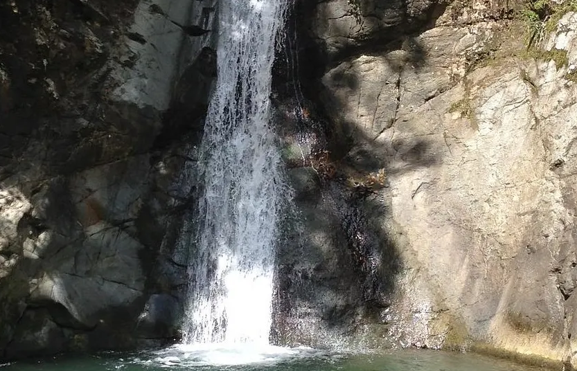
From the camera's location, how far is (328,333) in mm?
11413

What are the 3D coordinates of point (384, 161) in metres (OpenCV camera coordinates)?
(1.68, -0.41, 12.76)

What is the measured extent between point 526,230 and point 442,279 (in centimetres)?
151

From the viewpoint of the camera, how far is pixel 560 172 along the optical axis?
419 inches

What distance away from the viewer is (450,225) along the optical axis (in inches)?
465

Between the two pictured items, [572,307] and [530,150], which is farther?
[530,150]

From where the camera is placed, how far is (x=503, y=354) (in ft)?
33.7

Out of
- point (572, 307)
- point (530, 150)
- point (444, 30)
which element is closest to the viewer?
point (572, 307)

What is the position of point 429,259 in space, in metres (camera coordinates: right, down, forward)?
(2.27, 1.21, 11.74)

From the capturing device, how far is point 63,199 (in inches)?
447

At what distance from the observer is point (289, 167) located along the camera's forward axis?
13051mm

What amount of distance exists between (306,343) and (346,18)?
6008 mm

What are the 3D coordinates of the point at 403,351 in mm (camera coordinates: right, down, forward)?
(1733, 2514, 10897)

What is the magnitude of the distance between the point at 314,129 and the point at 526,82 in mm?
3776

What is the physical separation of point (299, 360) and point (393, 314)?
2089 mm

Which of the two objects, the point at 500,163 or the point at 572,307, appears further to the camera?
the point at 500,163

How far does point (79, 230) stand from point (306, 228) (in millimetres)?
3751

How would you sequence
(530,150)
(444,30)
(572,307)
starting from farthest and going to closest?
(444,30)
(530,150)
(572,307)

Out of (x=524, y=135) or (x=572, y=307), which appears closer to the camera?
(x=572, y=307)

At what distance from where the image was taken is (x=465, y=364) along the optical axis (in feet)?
32.6

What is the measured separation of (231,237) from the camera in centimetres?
1262

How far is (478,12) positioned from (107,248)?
7.73m

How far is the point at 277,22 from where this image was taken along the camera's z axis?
45.8ft
